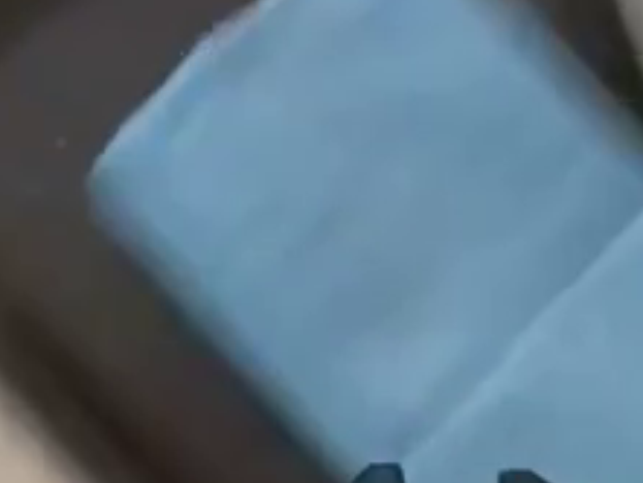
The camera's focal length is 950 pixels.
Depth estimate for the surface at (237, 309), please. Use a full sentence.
From where the picture was taken, the surface at (237, 309) is about 26.4 cm away.

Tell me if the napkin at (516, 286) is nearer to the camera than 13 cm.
No.

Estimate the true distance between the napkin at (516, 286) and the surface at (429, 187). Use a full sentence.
The distance separating the napkin at (516, 286) and the surface at (429, 187) is roughly 3.8 cm.

